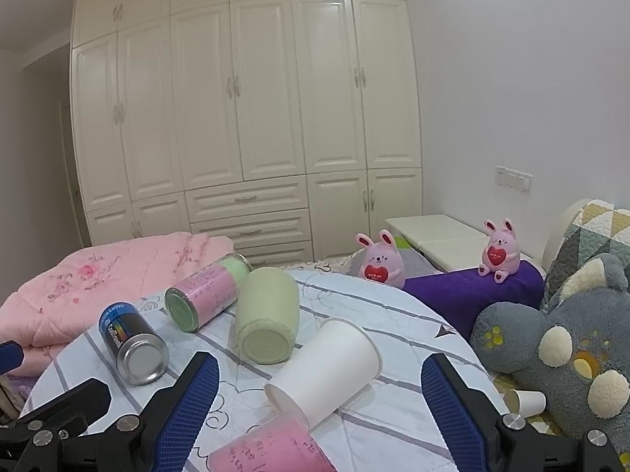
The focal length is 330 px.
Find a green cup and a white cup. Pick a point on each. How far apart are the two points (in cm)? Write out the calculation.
Green cup: pixel (266, 315), depth ≈ 33.0 cm
White cup: pixel (325, 374), depth ≈ 25.1 cm
Difference across the image ≈ 6.9 cm
Depth difference = 33.0 - 25.1 = 7.9 cm
Distance = sqrt(difference across the image^2 + depth difference^2) = sqrt(6.9^2 + 7.9^2) = 10.5 cm
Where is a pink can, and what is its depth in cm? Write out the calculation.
Location: (206, 295)
Edges: (197, 272), (223, 310)
Apparent size = sqrt((223 - 197)^2 + (310 - 272)^2) = 46 px
Actual size ≈ 6.3 cm
Depth = focal length * actual size / apparent size = 330 * 6.3 / 46 = 45.2 cm
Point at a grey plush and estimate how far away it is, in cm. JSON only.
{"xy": [582, 355], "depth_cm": 48.1}
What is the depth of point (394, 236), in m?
1.669
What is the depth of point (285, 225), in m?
2.092
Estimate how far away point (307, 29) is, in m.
1.627
